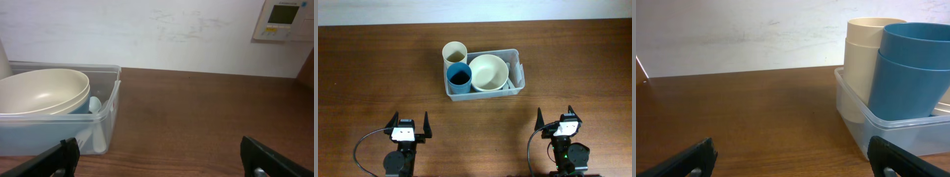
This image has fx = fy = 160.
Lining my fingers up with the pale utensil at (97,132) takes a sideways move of 9.1 centimetres to the left.
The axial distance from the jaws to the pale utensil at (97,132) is 12.3 centimetres.
